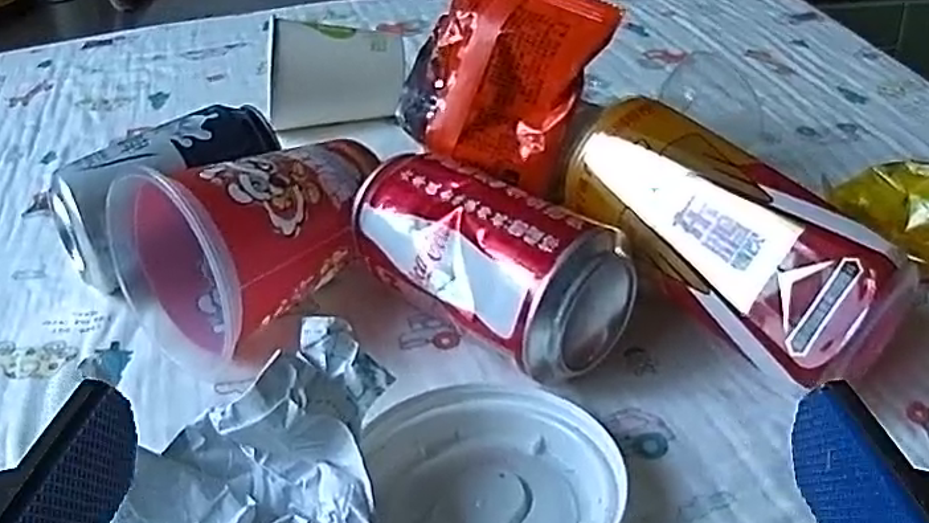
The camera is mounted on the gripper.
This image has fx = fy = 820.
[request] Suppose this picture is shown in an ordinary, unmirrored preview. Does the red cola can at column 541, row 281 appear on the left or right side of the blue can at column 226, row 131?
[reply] right
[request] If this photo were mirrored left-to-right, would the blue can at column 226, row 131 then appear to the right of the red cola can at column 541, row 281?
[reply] yes
